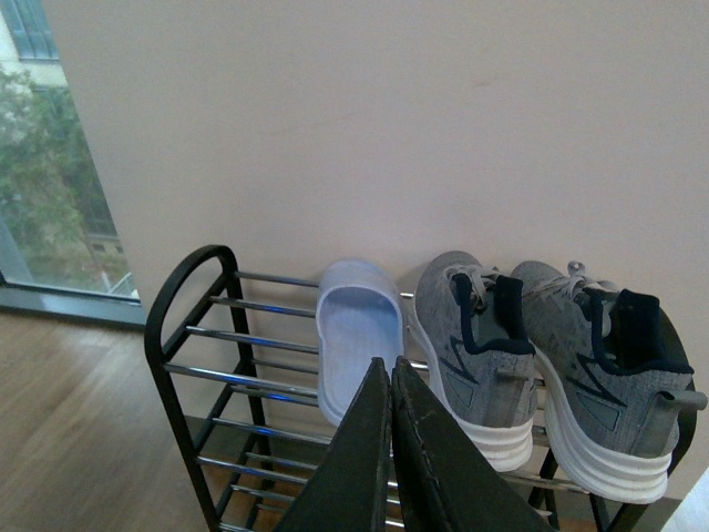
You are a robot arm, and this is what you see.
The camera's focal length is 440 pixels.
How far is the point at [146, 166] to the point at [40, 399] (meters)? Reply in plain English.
Straight-line distance, the point at [146, 166] to the point at [40, 399]: 1.045 m.
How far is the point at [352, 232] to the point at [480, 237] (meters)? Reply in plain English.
Straight-line distance, the point at [352, 232] to the point at [480, 237]: 0.150 m.
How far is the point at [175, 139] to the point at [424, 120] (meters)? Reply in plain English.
Straight-line distance, the point at [175, 139] to the point at [424, 120]: 0.289 m.
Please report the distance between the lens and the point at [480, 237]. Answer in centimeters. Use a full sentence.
From the viewpoint of this photo, the point at [480, 237] is 51.1 cm away.
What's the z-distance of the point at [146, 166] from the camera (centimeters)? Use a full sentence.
The point at [146, 166] appears at a camera distance of 54.4 cm.
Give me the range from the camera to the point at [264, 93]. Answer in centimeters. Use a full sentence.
Seen from the camera, the point at [264, 93] lies at a depth of 46.6 cm.
